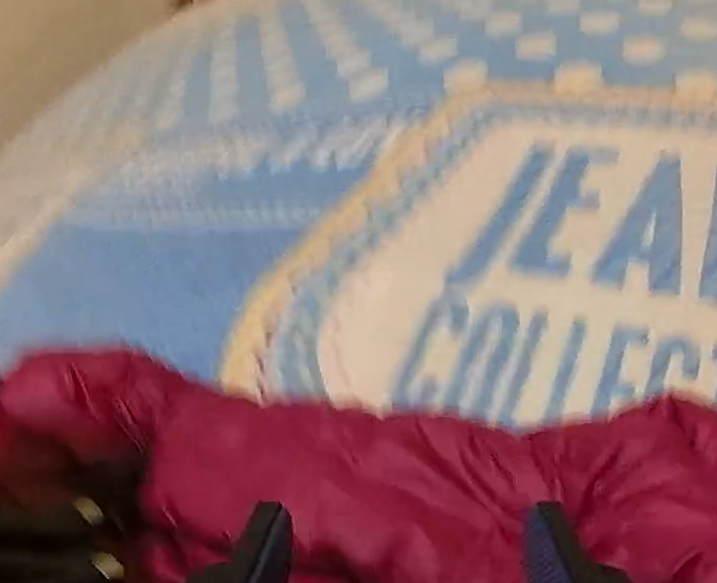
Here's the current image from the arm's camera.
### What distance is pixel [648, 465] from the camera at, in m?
about 0.128 m

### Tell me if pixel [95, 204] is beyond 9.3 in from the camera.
yes

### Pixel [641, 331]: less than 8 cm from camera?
no

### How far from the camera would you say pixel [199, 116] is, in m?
about 0.479 m

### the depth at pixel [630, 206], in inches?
about 8.8 in

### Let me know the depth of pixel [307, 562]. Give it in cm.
about 14.4 cm

